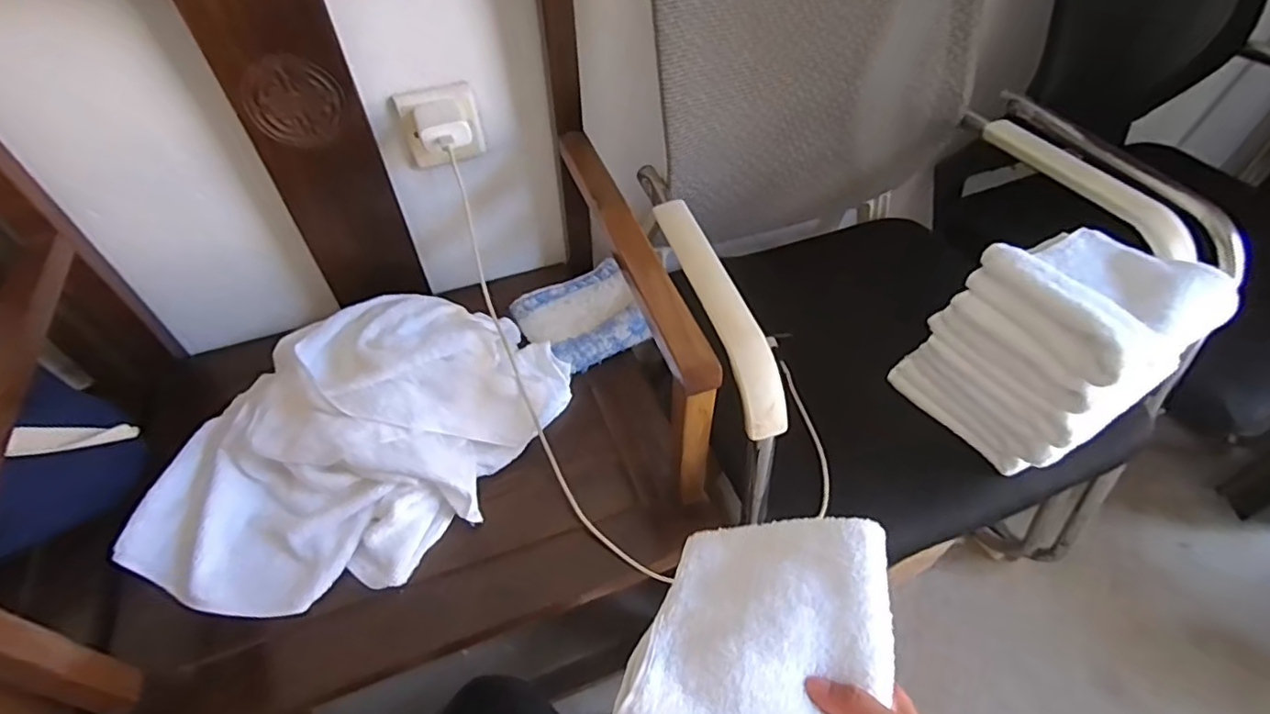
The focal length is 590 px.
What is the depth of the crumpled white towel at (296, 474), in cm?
62.3
